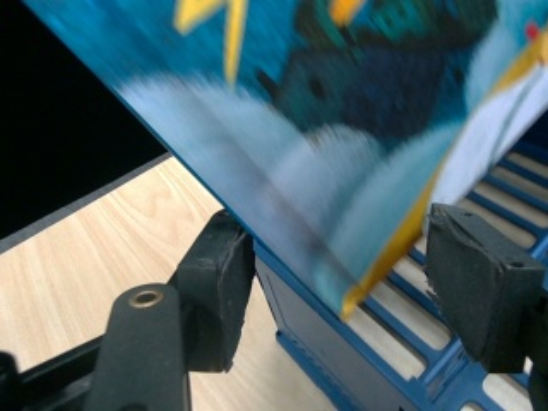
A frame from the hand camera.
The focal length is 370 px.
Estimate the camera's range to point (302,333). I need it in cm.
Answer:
17 cm
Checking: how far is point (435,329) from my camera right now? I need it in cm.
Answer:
21 cm
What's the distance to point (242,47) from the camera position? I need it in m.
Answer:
0.08 m
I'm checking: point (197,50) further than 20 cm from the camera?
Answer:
no
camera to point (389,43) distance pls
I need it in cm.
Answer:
10 cm
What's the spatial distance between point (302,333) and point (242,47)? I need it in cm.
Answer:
13 cm
